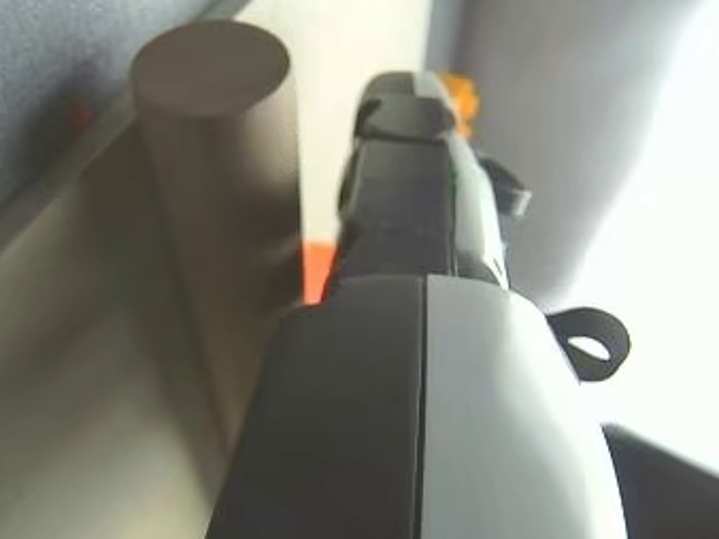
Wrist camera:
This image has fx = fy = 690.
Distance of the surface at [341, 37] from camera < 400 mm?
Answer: yes
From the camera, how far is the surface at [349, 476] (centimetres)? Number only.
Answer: 6.3
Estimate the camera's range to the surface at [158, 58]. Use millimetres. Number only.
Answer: 98
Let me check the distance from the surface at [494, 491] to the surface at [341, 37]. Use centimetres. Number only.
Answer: 15.4
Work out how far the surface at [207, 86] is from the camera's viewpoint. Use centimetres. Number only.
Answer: 9.6
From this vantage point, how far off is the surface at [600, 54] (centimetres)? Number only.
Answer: 34.2
